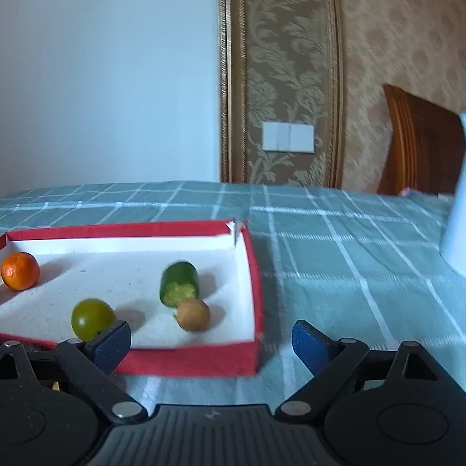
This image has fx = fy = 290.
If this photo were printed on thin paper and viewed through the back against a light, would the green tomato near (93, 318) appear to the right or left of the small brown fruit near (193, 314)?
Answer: right
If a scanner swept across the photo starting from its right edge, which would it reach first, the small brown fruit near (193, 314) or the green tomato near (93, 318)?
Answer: the small brown fruit
